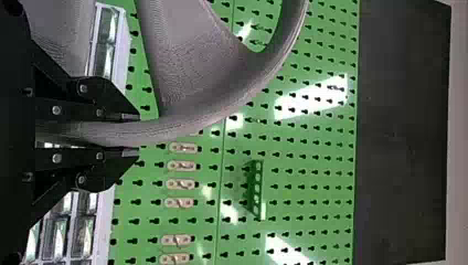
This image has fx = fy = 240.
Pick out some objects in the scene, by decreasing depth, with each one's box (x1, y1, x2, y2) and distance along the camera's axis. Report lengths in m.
1. black panel: [354, 0, 450, 265]; 1.044 m
2. green perforated board: [105, 0, 359, 265]; 0.791 m
3. clear glass block: [97, 8, 119, 44]; 0.477 m
4. clear glass block: [93, 43, 115, 80]; 0.474 m
5. clear glass block: [77, 192, 98, 215]; 0.446 m
6. clear glass block: [72, 216, 95, 258]; 0.440 m
7. clear glass block: [51, 192, 73, 215]; 0.431 m
8. clear glass block: [42, 218, 70, 261]; 0.418 m
9. clear glass block: [24, 221, 42, 264]; 0.411 m

